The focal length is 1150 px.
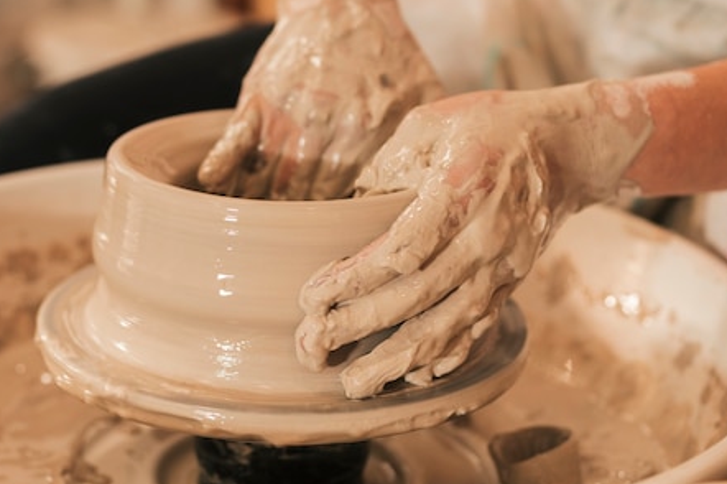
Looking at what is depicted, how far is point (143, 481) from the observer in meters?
1.04

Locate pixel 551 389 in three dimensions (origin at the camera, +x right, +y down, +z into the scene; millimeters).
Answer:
(201, 157, 1239)

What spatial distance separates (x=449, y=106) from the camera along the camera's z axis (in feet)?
2.77

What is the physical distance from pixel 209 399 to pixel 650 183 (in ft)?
1.30

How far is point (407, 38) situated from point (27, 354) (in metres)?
0.54

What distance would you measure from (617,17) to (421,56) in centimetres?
36

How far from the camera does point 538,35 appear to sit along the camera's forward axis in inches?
55.2

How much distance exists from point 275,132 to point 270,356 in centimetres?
24

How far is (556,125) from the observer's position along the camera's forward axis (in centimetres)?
87

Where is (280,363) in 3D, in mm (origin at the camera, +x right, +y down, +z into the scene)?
(-61, 88, 837)

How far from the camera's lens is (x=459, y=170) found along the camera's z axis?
796 millimetres

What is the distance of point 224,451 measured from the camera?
0.97 metres

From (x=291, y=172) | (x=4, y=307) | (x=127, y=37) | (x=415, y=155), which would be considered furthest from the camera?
(x=127, y=37)

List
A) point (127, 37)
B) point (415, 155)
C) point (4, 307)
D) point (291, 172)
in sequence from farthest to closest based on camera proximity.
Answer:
1. point (127, 37)
2. point (4, 307)
3. point (291, 172)
4. point (415, 155)

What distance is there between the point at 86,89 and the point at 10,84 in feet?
5.12

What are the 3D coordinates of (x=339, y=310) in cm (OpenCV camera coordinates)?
(-2, 5, 79)

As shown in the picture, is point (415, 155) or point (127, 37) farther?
point (127, 37)

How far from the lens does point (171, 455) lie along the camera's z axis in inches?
42.4

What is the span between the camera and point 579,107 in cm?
89

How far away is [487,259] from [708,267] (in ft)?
1.37

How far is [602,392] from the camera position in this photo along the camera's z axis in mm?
1225

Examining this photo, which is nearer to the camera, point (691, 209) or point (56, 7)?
point (691, 209)

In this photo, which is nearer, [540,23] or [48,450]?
[48,450]
